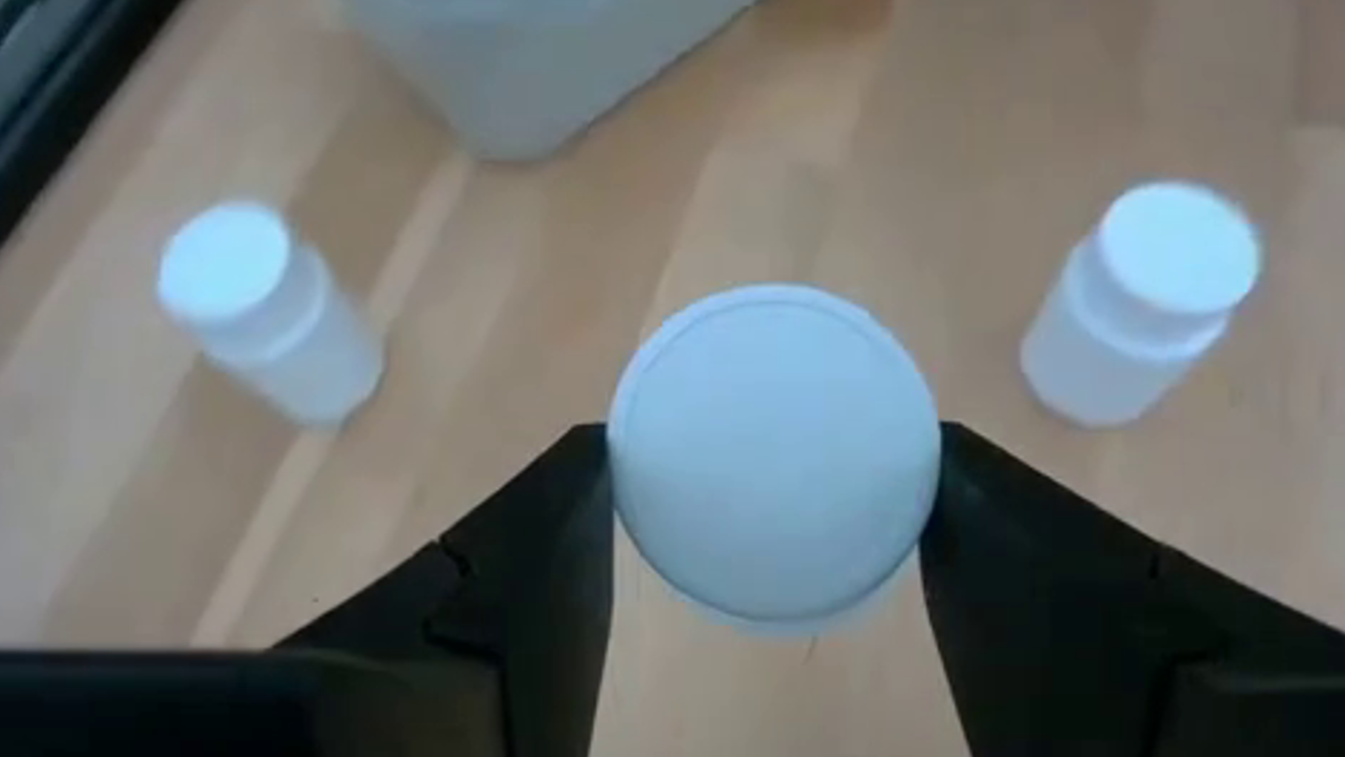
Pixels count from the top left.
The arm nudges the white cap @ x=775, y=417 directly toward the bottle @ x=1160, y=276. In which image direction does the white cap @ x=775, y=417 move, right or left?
Right
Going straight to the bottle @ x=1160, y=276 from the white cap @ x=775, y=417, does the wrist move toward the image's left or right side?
Right
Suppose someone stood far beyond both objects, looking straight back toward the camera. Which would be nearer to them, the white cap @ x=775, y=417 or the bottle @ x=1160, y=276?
The bottle
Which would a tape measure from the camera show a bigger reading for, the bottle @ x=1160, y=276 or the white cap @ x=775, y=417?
The bottle
